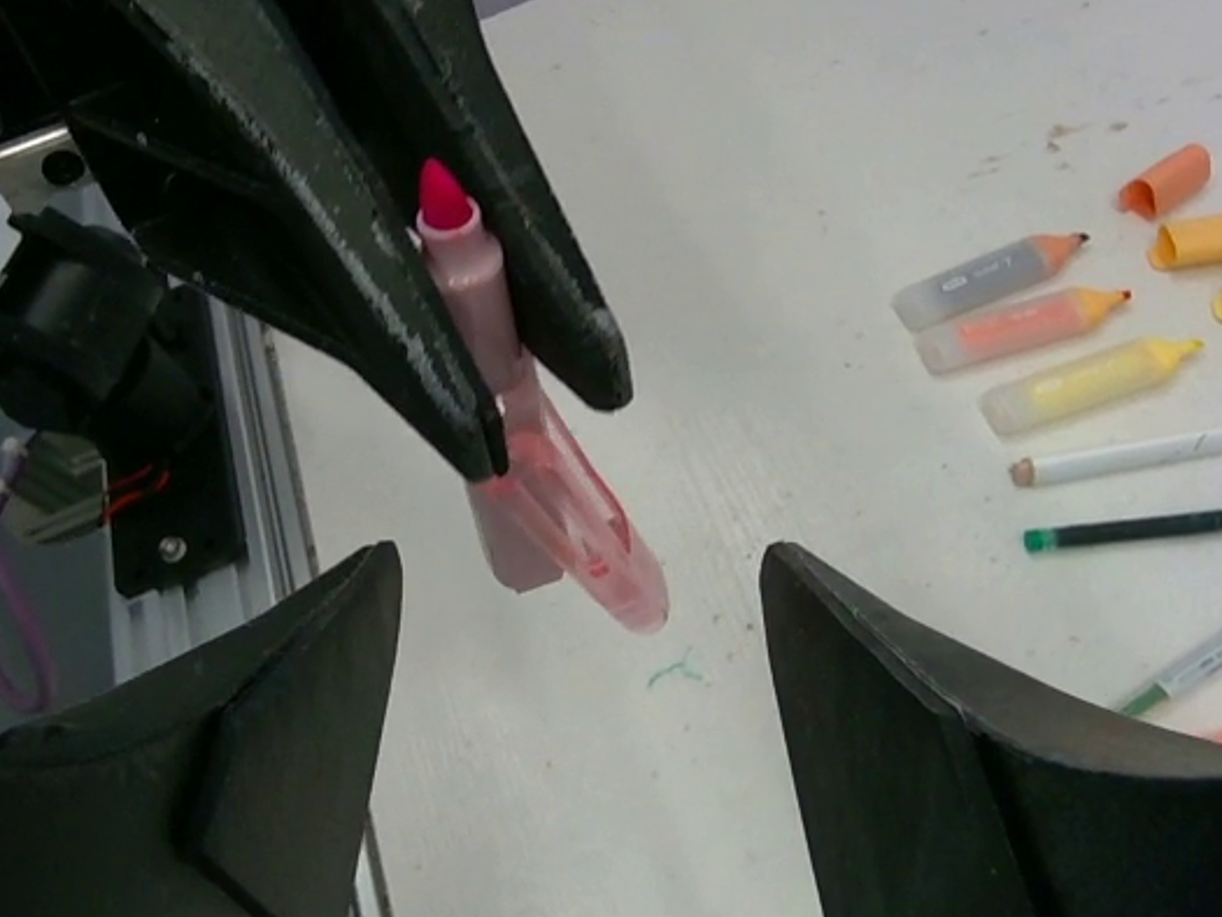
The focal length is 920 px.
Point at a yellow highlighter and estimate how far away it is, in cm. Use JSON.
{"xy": [1092, 387], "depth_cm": 42.2}
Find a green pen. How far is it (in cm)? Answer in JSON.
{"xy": [1162, 524], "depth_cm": 39.0}
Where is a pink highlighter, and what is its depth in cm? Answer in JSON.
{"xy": [564, 499], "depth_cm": 13.1}
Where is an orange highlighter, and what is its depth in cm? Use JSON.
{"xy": [1022, 327], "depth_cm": 44.3}
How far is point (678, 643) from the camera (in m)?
0.41
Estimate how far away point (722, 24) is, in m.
0.61
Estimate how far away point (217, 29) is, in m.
0.09
